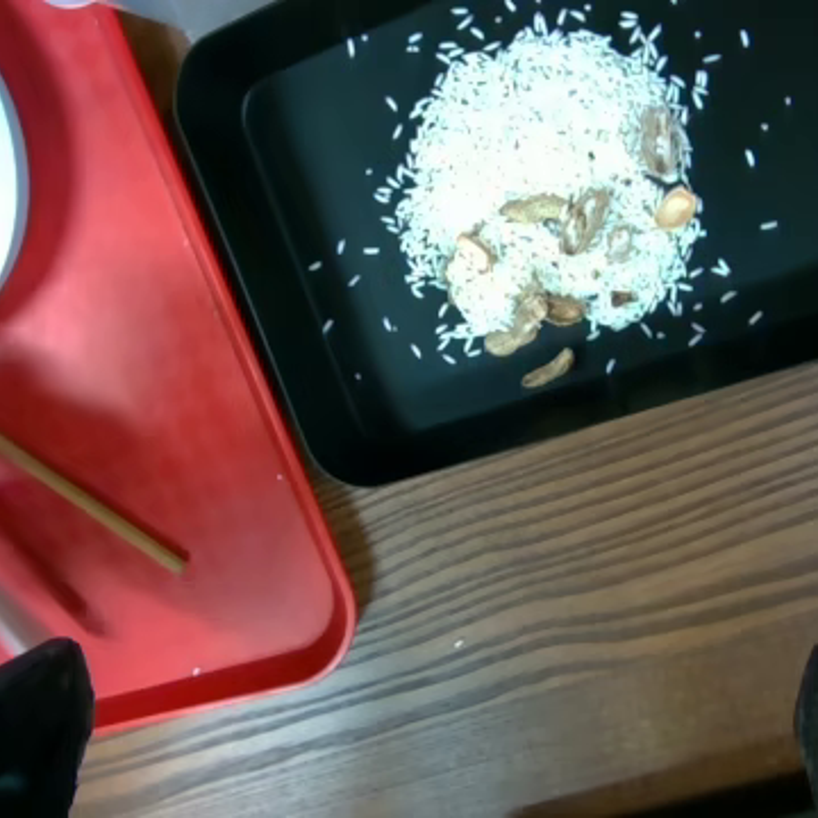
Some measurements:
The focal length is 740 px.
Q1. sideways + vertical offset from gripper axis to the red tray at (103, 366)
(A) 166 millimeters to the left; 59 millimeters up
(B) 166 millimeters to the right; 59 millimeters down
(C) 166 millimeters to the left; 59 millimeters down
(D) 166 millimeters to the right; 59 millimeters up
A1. C

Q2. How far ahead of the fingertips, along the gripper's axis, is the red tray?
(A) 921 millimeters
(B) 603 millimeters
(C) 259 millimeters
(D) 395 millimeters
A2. C

